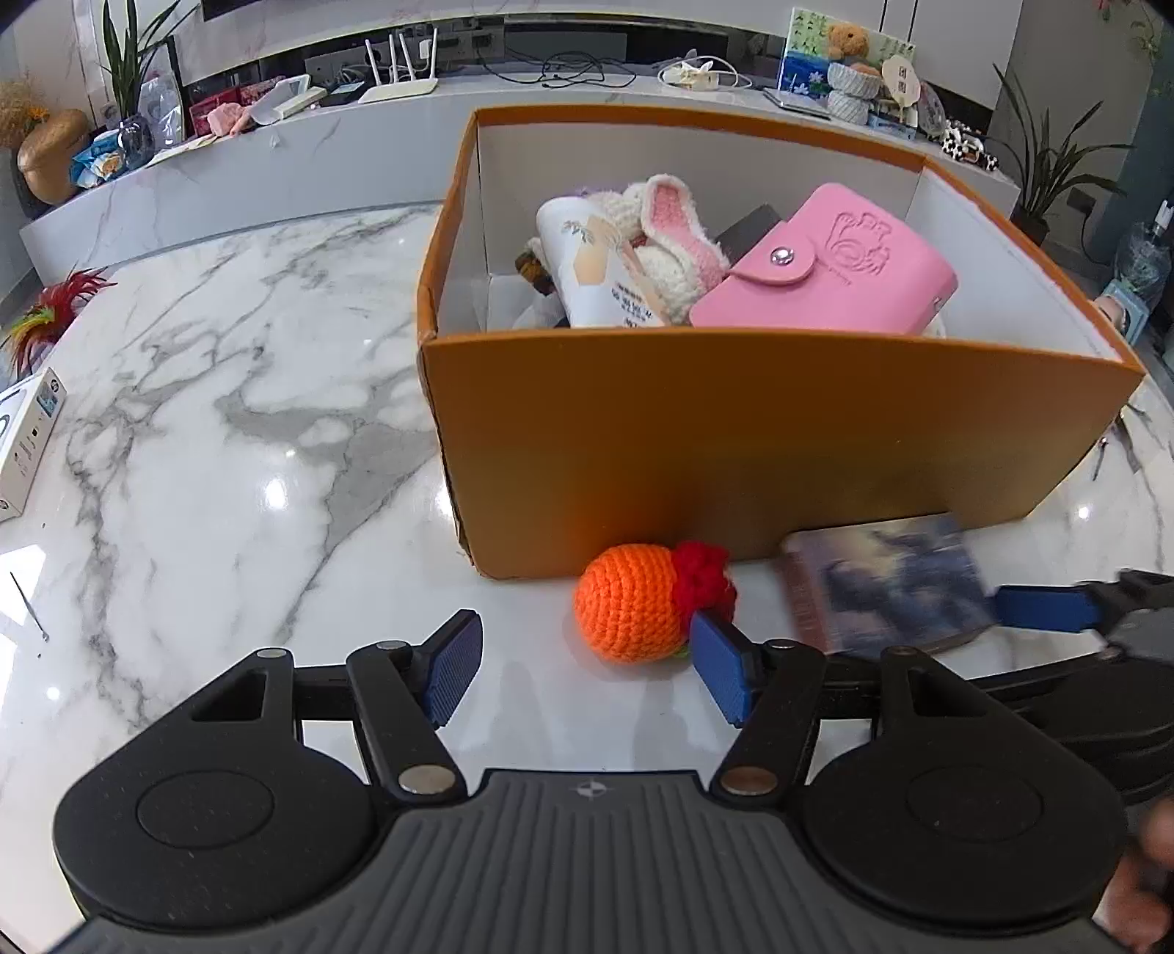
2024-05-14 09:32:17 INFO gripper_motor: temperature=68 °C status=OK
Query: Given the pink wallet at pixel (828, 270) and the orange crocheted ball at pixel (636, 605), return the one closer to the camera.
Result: orange crocheted ball
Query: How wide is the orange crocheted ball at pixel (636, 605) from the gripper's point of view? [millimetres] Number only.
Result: 52
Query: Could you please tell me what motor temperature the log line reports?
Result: The log line reports a gripper motor temperature of 68 °C.
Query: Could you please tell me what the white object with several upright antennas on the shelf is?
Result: It is a Wi-Fi router.
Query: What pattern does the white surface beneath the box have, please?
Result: Grey marble-like veining
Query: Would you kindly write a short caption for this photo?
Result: A gripper reaches toward a small crocheted toy in front of an open box of assorted items.
